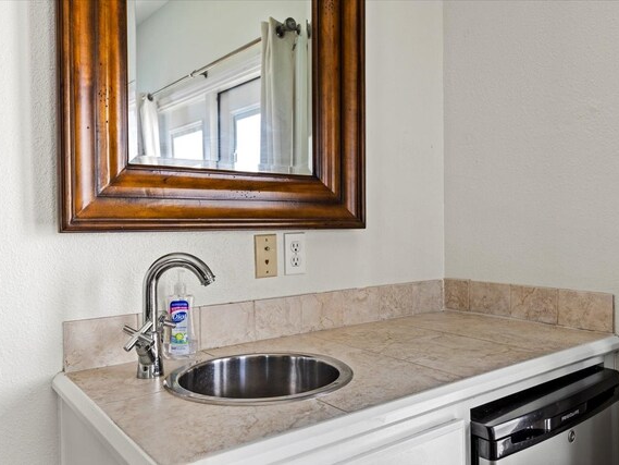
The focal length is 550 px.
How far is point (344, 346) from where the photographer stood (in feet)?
4.45

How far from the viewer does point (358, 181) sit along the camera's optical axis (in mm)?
1589

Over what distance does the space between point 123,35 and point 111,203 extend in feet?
1.21

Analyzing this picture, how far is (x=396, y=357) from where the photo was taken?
1.24 metres

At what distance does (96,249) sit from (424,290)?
1049mm

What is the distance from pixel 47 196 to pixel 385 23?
113cm

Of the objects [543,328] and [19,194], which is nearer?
[19,194]

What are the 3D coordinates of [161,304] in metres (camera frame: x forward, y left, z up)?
(1.31, 0.35, -0.17)

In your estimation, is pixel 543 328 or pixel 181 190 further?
pixel 543 328

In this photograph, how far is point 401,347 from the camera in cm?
133

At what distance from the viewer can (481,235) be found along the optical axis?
5.78 feet

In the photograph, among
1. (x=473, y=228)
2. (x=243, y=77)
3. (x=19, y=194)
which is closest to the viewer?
(x=19, y=194)

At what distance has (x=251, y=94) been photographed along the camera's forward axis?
1.42m

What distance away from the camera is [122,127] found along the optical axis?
1.21 m

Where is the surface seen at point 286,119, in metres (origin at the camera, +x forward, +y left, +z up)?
(1.49, 0.06, 0.30)

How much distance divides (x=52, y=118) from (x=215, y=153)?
367 mm

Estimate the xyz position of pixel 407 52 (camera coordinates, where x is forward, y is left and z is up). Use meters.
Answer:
(1.79, -0.32, 0.58)

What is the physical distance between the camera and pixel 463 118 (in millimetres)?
1818

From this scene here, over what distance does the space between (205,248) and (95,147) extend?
1.15 feet

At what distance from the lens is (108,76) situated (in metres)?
1.19

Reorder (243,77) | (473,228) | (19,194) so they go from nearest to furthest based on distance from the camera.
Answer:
(19,194) → (243,77) → (473,228)

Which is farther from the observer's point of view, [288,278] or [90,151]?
[288,278]

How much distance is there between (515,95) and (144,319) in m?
1.24
